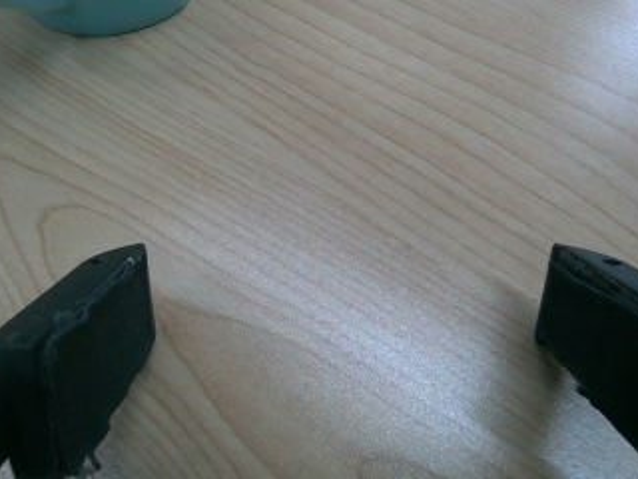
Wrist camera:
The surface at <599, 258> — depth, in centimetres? ~7.8 cm
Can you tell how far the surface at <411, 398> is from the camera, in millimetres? ~94 mm
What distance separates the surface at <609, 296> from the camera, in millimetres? ~70 mm
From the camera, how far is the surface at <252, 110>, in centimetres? ~13.1 cm
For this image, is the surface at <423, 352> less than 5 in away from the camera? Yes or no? yes
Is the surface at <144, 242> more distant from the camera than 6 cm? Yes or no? yes
